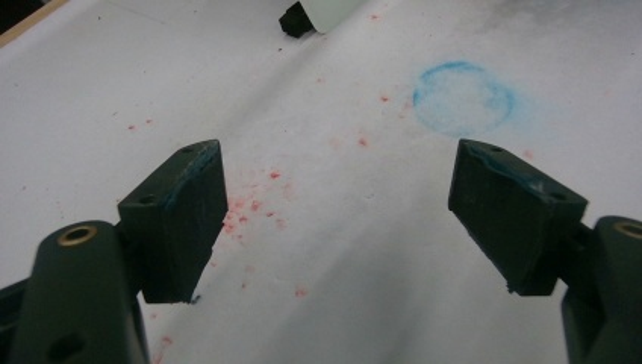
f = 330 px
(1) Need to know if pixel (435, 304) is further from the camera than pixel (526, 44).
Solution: No.
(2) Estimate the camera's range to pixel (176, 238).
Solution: Roughly 7.8 cm.
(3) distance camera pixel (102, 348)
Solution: Roughly 4.9 cm.
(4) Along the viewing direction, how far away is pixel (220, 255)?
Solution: Roughly 14.8 cm.
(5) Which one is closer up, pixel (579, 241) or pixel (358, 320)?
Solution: Pixel (579, 241).
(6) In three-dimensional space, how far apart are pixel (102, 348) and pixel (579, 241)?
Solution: Roughly 9.3 cm.
